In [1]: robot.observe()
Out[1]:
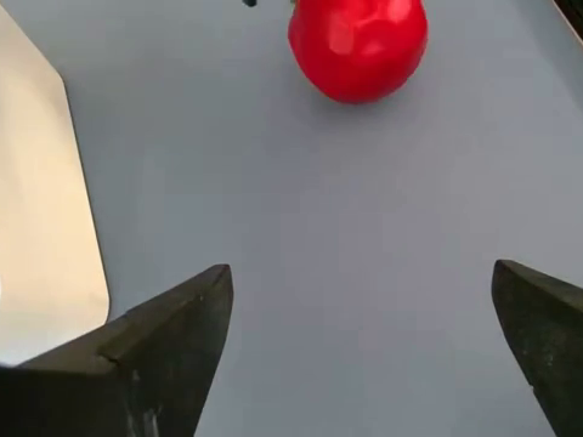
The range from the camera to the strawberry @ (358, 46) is 17.8 centimeters.
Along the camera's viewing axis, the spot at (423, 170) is 21.2 centimeters out.
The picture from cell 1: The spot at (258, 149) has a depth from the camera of 22.5 centimeters.
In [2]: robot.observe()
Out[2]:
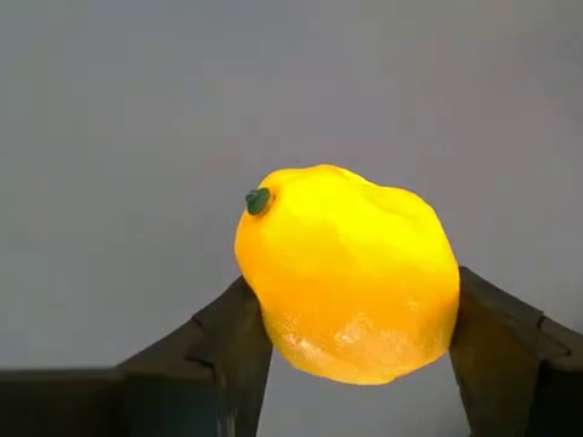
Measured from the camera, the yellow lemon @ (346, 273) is 8.6 centimeters away.
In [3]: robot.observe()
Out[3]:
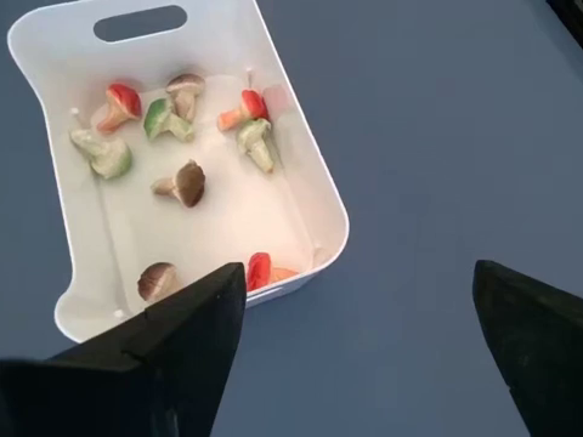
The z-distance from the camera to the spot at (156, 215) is 27.3 centimeters.
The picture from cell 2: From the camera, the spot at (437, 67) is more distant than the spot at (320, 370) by 13.0 centimeters.
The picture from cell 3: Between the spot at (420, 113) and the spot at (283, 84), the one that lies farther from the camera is the spot at (420, 113).
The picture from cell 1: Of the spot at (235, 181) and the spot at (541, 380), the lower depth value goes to the spot at (541, 380).
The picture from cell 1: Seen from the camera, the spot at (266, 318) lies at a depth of 19.8 centimeters.
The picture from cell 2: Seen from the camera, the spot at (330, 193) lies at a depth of 9.4 centimeters.
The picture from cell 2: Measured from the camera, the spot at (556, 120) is 23.2 centimeters away.
